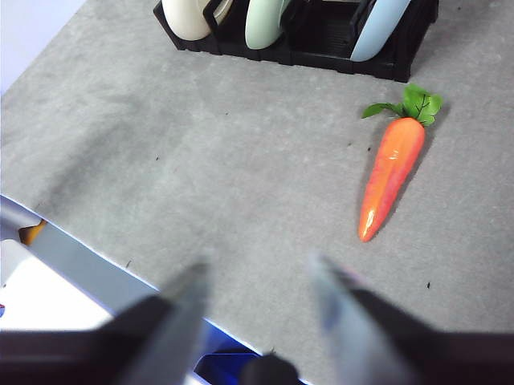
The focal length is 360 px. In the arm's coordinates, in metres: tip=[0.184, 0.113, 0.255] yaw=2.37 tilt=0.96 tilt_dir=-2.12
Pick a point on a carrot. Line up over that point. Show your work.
Carrot: at (400, 147)
Going straight down, the gripper lands at: (338, 356)
Gap right in the picture: about 0.087 m
Gap up in the picture: about 0.191 m
Picture right, in the arm's axes = (cos(yaw), sin(yaw)) = (cos(2.37), sin(2.37)) = (-0.717, 0.697)
Picture up, in the arm's axes = (-sin(yaw), cos(yaw)) = (-0.697, -0.717)
Move = gap right * picture right + gap up * picture up = 0.087 * (-0.717, 0.697) + 0.191 * (-0.697, -0.717) = (-0.196, -0.076) m
Target = tip + move = (0.184, 0.113) + (-0.196, -0.076) = (-0.012, 0.037) m
Distance to move = sqrt((-0.196)^2 + (-0.076)^2) = 0.210 m
Lined up already (within 0.02 m)? 0.210 >= 0.02, so no
